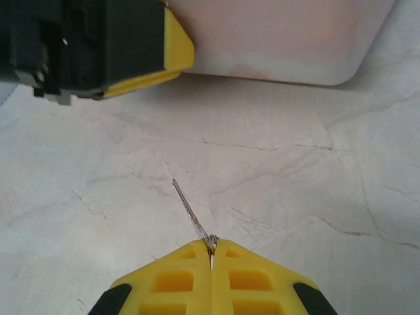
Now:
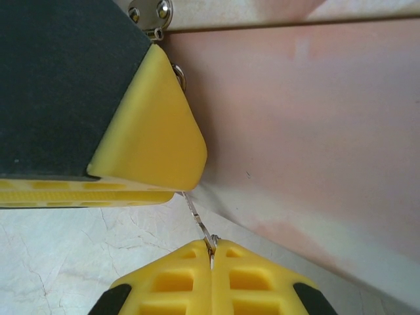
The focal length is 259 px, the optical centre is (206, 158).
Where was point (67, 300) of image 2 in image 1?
[98, 196]
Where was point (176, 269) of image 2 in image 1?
moved
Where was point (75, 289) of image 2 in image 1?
[102, 188]
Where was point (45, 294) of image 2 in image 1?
[80, 198]
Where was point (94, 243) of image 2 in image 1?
[108, 156]
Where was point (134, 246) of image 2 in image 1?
[140, 147]
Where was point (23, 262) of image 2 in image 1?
[56, 186]
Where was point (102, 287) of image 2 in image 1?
[122, 180]
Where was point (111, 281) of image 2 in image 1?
[128, 174]
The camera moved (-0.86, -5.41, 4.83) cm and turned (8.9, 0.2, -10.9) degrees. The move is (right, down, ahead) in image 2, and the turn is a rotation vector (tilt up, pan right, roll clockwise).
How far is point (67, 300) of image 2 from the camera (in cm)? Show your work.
In image 1: (98, 196)
Lens distortion: small
Without the rotation = (98, 196) rotated by (-8.9, -0.2, 10.9) degrees = (84, 216)
Shift in y = 216 − 300 = -84 px
Pixels from centre = 216 − 158 = 58 px
Depth = (focal length × move down − pixels from centre × move ahead) / shift = (259 × (-5.41) − 58 × 4.83) / (-84) = (-1401.19 − 280.14) / (-84) = -1681.33 / (-84) = 20.0 cm
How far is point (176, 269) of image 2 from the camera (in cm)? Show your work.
In image 1: it moved, so can't triangulate
Estimated depth ≈ 7.2 cm
